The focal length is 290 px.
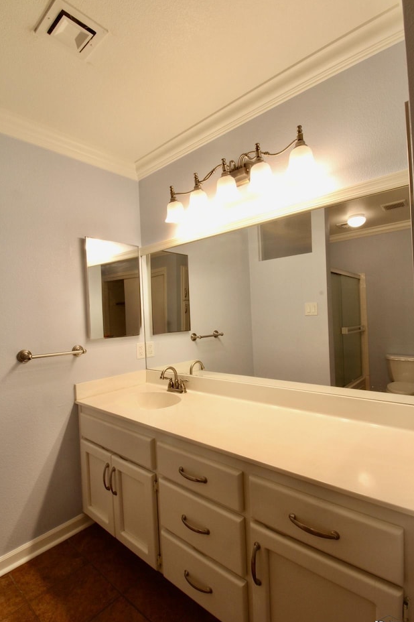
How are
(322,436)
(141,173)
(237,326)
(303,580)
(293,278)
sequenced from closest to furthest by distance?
(303,580) → (322,436) → (293,278) → (237,326) → (141,173)

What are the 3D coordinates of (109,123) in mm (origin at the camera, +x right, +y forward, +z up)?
(-553, 1675, 1063)

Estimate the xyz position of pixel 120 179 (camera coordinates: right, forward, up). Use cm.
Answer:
(-62, 210, 94)

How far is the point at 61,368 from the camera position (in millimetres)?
1729

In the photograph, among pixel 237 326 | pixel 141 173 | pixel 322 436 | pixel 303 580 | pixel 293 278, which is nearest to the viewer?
pixel 303 580

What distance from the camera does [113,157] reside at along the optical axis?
2.00m

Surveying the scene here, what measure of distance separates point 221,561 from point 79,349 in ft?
4.26

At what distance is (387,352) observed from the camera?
1182 millimetres

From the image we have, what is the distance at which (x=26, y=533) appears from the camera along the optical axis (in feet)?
5.17

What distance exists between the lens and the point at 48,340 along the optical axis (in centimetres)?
168

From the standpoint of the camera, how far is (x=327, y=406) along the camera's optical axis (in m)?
1.29

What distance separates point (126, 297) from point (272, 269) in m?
1.10

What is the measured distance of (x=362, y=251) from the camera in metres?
1.24

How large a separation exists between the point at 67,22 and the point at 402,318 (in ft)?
5.54

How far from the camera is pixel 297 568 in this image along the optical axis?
2.77 ft

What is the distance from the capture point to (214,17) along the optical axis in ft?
3.63

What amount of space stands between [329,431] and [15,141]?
2107mm

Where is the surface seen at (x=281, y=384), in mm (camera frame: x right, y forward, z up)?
(379, 1468, -373)

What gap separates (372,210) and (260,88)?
32.7 inches

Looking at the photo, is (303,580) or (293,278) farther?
(293,278)

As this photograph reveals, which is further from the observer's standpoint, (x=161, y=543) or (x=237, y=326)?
(x=237, y=326)

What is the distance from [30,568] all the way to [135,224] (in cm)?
214
